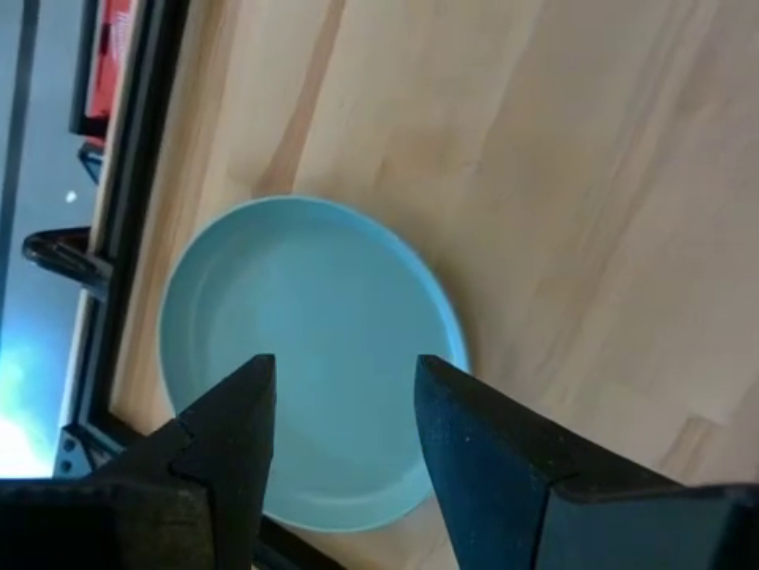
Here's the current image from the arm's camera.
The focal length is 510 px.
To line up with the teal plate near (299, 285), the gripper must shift left.
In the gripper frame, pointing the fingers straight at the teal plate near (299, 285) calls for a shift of 1.4 cm left and 4.1 cm down.
